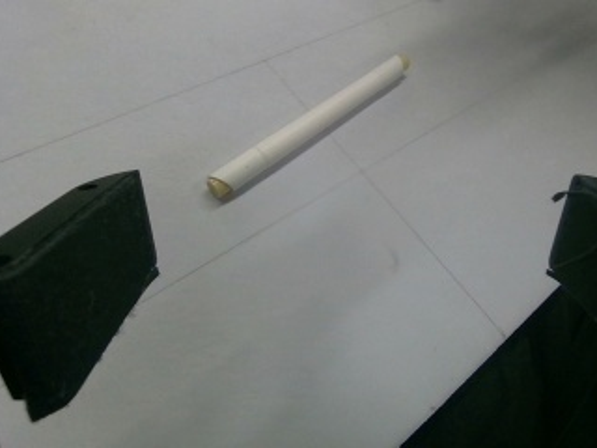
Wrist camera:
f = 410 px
Next, the distance between the white stick @ 306,127 and point 278,221. Tell me briefly.
=> roughly 54 mm
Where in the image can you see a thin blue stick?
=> I can't see the thin blue stick here.
